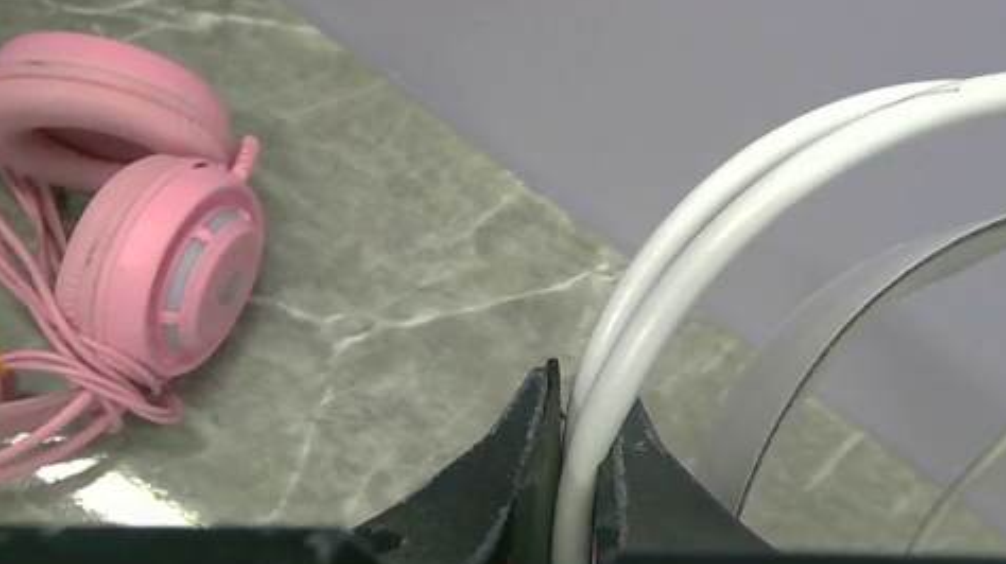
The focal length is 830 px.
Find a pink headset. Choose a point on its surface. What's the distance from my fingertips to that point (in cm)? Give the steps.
Where the fingertips would meet: pixel (590, 392), depth ~ 14.9 cm
Pink headset: pixel (149, 204), depth ~ 34.2 cm
Forward = object depth - fingertip depth = 34.2 - 14.9 = 19.3 cm
Right of the fingertips ~ -19.0 cm
Down from the fingertips ~ -5.5 cm
Distance = sqrt(forward**2 + right**2 + down**2) = sqrt(19.3**2 + (-19.0)**2 + (-5.5)**2) = 27.6 cm
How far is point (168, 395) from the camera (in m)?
0.393
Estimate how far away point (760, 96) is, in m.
0.408
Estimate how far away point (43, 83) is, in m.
0.345
